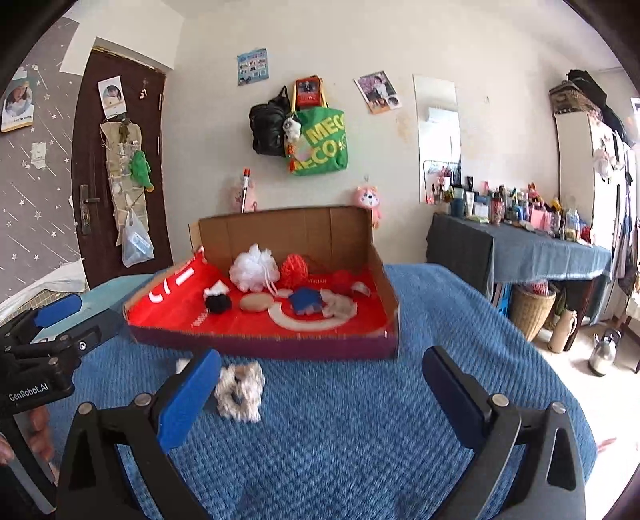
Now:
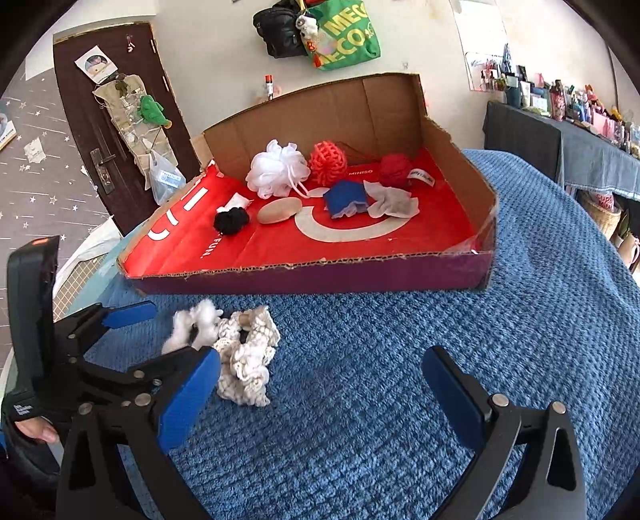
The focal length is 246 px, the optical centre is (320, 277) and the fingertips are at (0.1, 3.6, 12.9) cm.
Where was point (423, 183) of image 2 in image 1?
[361, 293]
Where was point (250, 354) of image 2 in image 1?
[251, 386]
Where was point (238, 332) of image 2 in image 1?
[234, 377]
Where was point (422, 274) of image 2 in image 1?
[355, 347]
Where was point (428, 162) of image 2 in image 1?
[368, 277]
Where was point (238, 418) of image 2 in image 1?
[237, 429]
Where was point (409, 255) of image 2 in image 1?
[347, 336]
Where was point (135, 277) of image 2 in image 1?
[139, 326]
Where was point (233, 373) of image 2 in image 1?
[239, 396]
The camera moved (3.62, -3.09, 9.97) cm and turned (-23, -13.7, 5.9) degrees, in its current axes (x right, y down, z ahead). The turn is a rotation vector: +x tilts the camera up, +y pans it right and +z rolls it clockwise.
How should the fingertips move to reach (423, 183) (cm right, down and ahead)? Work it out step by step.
Same point in image 1: (361, 293)
Lens distortion: too large to triangulate
Depth ≈ 24.1 cm
Right of the camera ≈ 11.3 cm
Down from the camera ≈ -10.5 cm
From the fingertips = (right, down, depth) - fingertips = (11.3, -10.5, 24.1) - (0.1, 3.6, 12.9) = (11.2, -14.1, 11.2) cm
Between the fingers? no
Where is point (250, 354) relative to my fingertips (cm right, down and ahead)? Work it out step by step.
Same point in image 1: (251, 386)
Lens distortion: too large to triangulate
Depth ≈ 13.2 cm
Right of the camera ≈ -4.0 cm
Down from the camera ≈ 4.4 cm
From the fingertips = (right, down, depth) - fingertips = (-4.0, 4.4, 13.2) - (0.1, 3.6, 12.9) = (-4.1, 0.8, 0.3) cm
Between the fingers? maybe
